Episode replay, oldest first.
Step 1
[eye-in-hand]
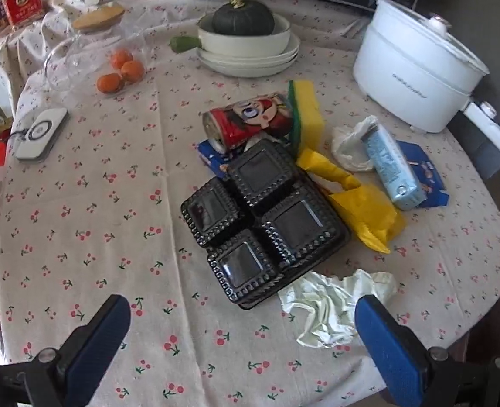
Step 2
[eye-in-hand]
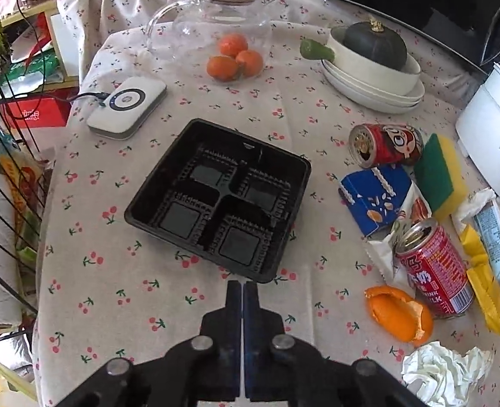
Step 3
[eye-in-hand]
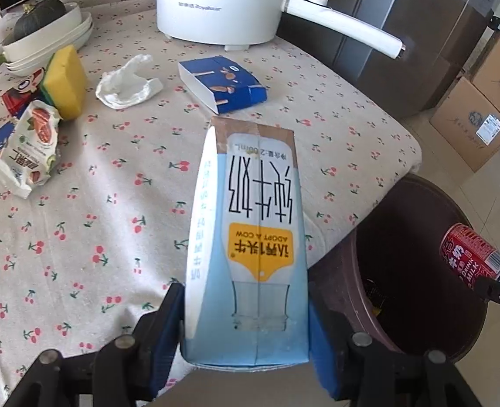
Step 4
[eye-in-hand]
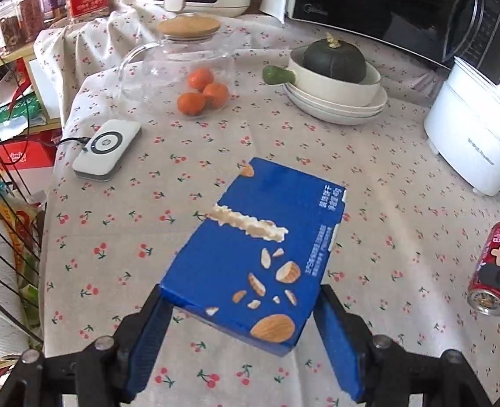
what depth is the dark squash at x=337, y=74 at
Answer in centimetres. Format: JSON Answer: {"value_cm": 34.5}
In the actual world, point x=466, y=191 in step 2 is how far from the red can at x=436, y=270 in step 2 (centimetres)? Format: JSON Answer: {"value_cm": 9.7}
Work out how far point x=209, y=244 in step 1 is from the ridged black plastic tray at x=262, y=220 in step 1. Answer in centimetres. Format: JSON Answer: {"value_cm": 5.1}
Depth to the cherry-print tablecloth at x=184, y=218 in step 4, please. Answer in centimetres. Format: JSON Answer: {"value_cm": 25.7}
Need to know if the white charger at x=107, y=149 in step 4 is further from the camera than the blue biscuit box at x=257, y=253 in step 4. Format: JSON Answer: {"value": true}
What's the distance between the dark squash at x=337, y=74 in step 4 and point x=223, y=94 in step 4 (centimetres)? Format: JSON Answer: {"value_cm": 17.0}
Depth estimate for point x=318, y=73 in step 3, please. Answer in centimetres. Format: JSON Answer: {"value_cm": 38.6}
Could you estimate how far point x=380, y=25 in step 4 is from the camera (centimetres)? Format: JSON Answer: {"value_cm": 35.9}
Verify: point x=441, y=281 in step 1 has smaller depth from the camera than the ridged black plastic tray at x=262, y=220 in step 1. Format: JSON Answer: {"value": false}
